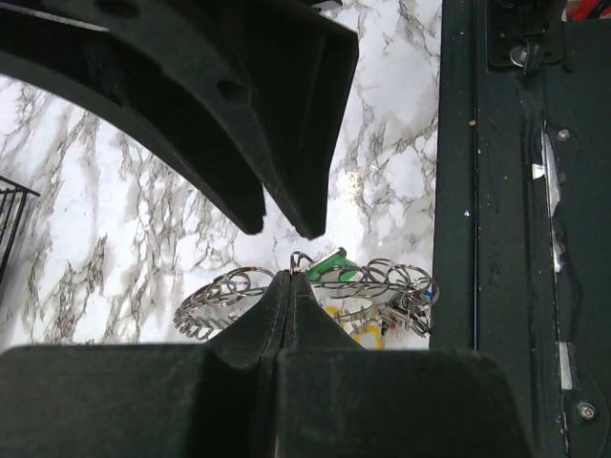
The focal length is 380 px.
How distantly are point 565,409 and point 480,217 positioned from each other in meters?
0.169

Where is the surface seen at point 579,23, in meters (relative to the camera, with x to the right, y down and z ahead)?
(0.281, -0.217, 0.383)

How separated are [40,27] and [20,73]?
14 mm

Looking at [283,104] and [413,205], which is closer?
[283,104]

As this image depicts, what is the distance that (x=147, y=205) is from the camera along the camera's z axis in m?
0.450

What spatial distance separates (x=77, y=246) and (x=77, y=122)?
195mm

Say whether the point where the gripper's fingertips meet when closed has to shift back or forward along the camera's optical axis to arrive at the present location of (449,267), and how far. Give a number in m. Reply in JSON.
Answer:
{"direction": "forward", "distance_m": 0.194}

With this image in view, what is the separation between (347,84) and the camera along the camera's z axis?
14.2 cm

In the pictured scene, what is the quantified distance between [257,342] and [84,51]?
0.302ft

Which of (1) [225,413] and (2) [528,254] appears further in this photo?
(2) [528,254]

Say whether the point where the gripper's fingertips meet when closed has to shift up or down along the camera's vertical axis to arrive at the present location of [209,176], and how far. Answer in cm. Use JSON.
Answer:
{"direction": "up", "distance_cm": 4.1}

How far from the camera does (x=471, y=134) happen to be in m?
0.380

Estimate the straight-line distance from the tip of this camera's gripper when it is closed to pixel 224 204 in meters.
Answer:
0.041

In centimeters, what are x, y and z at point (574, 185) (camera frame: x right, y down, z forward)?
(24.1, -4.3, 33.5)

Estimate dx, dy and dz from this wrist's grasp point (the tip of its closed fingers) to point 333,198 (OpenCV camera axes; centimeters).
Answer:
(3.3, -5.5, 24.3)

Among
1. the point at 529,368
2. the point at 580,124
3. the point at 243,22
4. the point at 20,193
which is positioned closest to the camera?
the point at 243,22

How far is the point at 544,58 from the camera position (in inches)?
14.82

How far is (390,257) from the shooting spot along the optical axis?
0.357m

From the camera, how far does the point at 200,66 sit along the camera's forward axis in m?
0.088

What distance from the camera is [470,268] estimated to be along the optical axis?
33.9cm

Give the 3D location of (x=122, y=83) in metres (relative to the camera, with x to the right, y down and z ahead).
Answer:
(-0.055, -0.045, 0.110)

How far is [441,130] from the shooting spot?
1.278 ft

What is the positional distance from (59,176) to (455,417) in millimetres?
596

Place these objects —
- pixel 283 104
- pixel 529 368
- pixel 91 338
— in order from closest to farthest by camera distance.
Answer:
1. pixel 283 104
2. pixel 529 368
3. pixel 91 338

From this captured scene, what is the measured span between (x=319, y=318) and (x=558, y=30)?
44.8 cm

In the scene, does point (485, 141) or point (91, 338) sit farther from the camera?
point (91, 338)

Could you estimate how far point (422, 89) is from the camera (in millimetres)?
409
